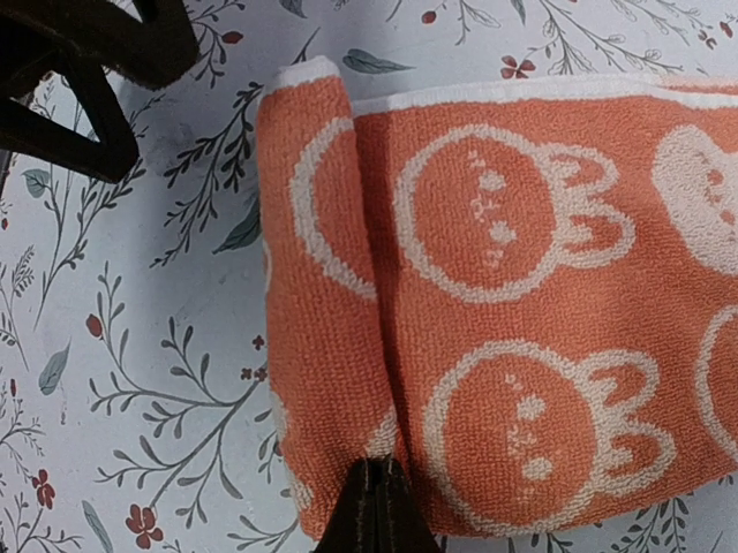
[request] Camera distance of the spot at pixel x=310, y=174? Roughly is fine.
[reply] 9cm
[request] From this vantage point, how far off is the spot at pixel x=565, y=17? Roughly is fine.
[reply] 13cm
[request] Depth check: which is nearer the camera, the spot at pixel x=120, y=310 or the spot at pixel x=677, y=149?
[reply] the spot at pixel x=677, y=149
[request] If I'm looking through this camera, how far away is the spot at pixel x=367, y=191? Roughly is fine.
[reply] 11cm
[request] the spot at pixel x=563, y=332 or the spot at pixel x=373, y=77 nearer to camera
[reply] the spot at pixel x=563, y=332
